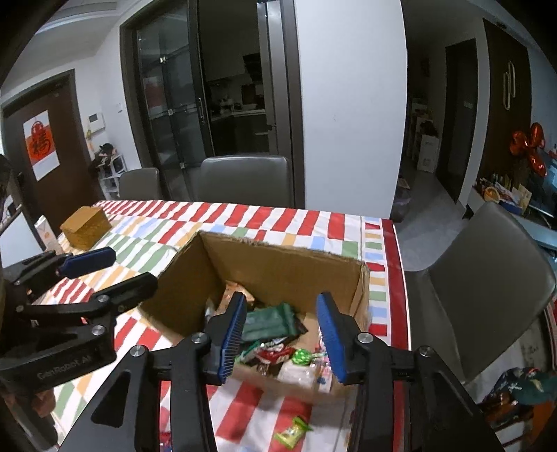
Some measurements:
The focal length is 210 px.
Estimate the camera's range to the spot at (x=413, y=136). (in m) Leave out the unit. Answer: 2.78
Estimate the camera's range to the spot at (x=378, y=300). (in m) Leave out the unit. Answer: 0.35
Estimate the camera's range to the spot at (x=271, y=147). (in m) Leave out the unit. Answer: 1.52
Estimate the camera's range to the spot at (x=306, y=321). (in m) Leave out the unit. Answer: 0.32
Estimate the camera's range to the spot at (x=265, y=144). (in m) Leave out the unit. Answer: 3.19
